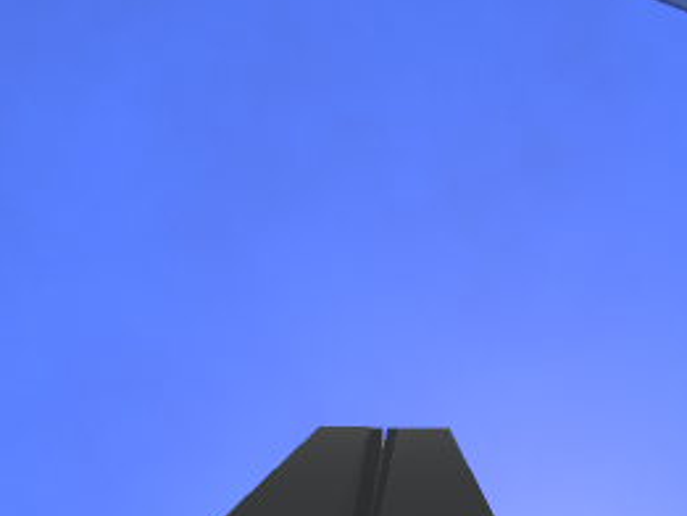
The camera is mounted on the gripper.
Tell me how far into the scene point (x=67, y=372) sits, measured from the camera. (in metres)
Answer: Around 0.196 m
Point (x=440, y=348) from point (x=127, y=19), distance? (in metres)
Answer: Around 0.119 m
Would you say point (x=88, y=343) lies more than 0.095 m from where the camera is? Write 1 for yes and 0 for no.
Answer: 1
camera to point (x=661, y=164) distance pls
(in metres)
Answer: Around 0.177 m
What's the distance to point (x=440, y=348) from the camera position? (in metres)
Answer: Around 0.187 m
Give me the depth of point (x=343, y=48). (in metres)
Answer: Around 0.181 m
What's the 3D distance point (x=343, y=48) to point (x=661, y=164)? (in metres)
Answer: Around 0.092 m
